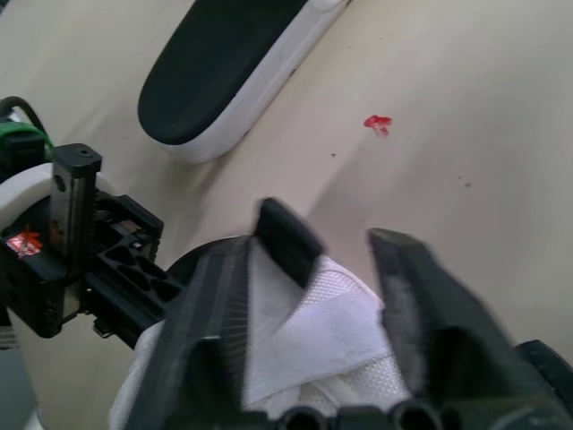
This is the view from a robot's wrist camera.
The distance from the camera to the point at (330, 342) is 109 mm.
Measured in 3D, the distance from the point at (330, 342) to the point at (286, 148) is 103 mm.
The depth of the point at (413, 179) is 141 mm.
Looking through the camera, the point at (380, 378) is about 97 mm away.
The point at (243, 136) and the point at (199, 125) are 27 mm apart.
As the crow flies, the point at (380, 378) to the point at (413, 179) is 78 mm.
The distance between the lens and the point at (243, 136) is 193 mm.
